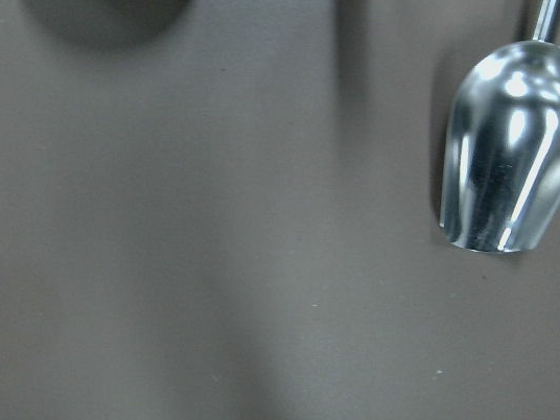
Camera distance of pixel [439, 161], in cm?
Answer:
That's 36.6 centimetres.
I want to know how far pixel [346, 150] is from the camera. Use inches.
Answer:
The camera is 14.4 inches from pixel [346, 150].
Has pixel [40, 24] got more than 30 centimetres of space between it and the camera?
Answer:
Yes.
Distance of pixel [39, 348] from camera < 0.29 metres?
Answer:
No.
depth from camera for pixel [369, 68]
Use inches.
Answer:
Somewhere near 14.3 inches.
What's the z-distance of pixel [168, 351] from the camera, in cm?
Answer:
I'd estimate 37.0 centimetres.
